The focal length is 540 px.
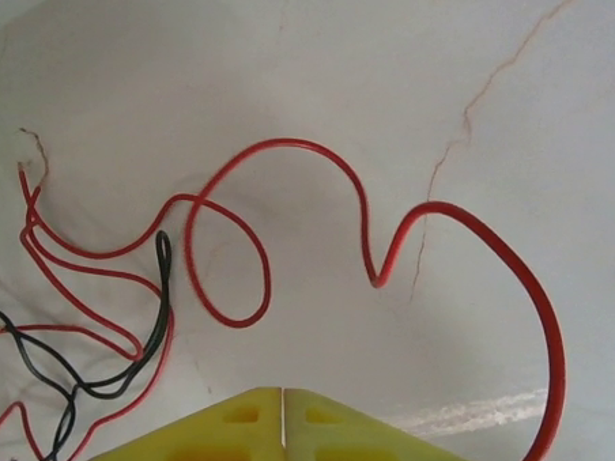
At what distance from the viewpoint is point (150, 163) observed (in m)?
0.28

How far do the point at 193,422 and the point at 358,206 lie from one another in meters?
0.18

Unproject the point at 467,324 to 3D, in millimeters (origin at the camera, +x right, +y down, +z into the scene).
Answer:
(71, 42, 242)

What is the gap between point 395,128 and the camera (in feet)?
0.78

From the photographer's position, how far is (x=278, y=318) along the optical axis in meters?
0.27

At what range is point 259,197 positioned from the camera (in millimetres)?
262

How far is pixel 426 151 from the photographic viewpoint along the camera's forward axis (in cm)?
23.5

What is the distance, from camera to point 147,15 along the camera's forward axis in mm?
263

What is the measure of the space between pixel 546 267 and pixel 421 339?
0.06 m

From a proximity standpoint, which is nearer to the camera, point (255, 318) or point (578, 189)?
point (578, 189)

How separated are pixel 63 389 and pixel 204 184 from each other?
163 millimetres

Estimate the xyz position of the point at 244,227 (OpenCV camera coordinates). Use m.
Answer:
(-0.032, -0.001, 0.267)

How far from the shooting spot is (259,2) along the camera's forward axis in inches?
9.66

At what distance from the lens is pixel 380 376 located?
0.850 feet

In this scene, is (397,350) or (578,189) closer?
(578,189)

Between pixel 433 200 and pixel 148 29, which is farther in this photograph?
pixel 148 29

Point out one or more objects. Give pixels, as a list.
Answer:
- red cable (291, 143)

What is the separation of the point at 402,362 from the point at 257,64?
0.16 meters
